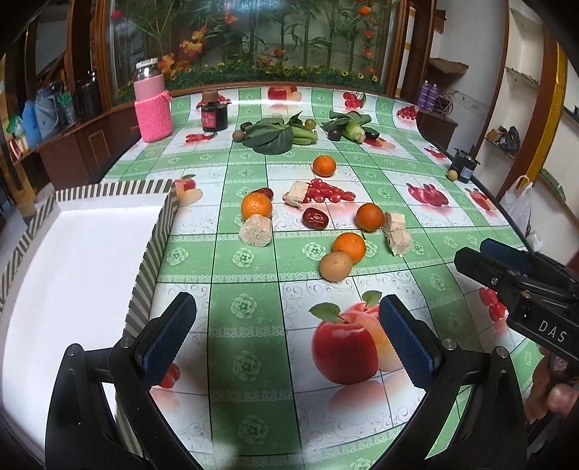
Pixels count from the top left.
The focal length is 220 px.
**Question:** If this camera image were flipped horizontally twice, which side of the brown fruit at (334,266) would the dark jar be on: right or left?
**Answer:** left

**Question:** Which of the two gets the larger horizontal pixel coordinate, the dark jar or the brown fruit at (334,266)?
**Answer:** the brown fruit

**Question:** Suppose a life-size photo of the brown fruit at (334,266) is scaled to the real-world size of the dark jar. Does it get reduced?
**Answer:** no

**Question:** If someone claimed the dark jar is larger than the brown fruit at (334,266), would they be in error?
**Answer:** no

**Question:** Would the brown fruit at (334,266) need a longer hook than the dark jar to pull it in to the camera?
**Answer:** no

